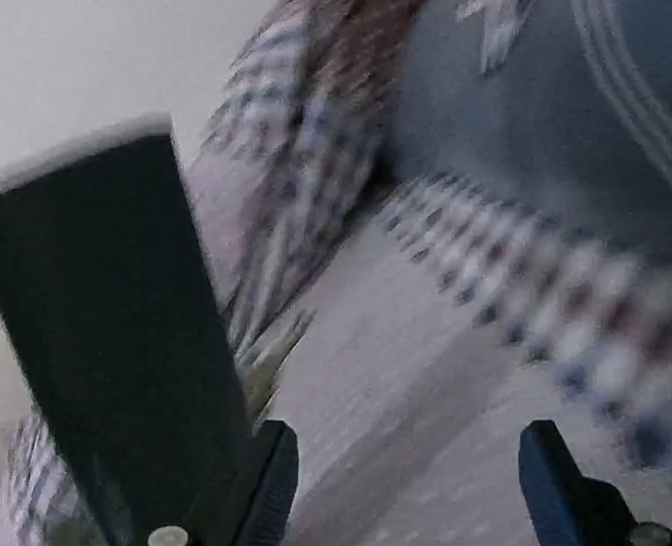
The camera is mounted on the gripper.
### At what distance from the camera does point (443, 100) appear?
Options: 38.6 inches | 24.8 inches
24.8 inches

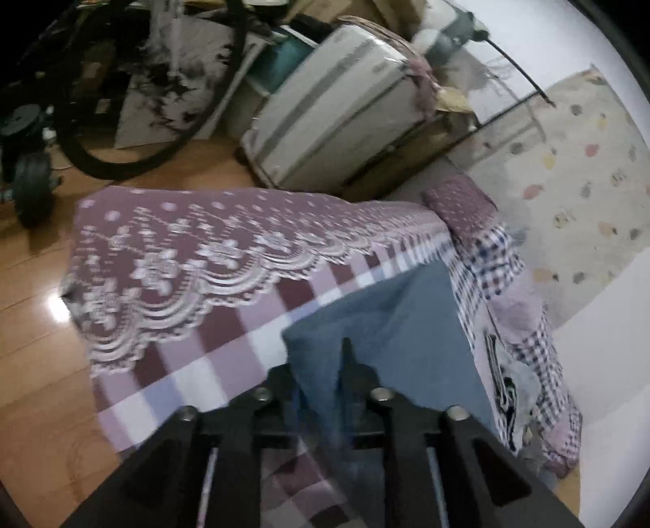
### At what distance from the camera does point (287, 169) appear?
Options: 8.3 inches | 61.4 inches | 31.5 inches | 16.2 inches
31.5 inches

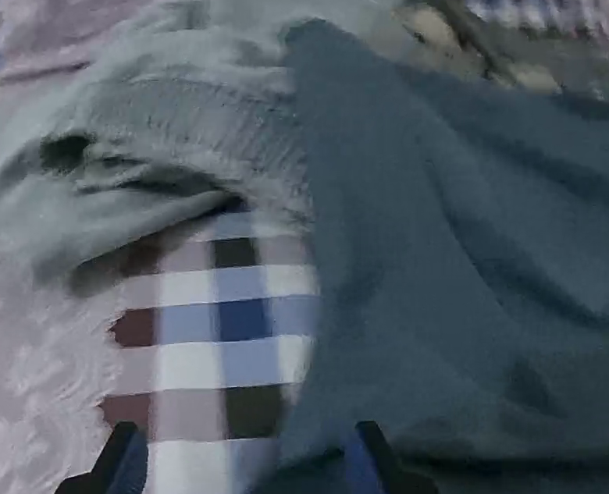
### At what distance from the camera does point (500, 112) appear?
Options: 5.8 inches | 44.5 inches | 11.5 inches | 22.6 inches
11.5 inches

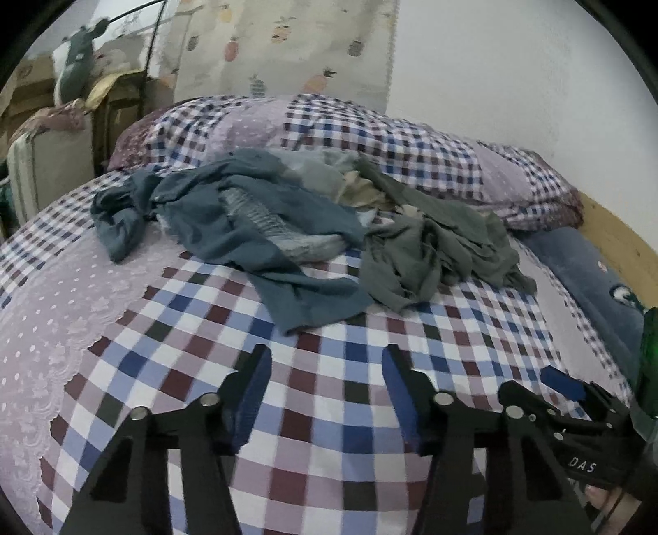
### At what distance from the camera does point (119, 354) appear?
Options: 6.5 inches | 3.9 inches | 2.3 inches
6.5 inches

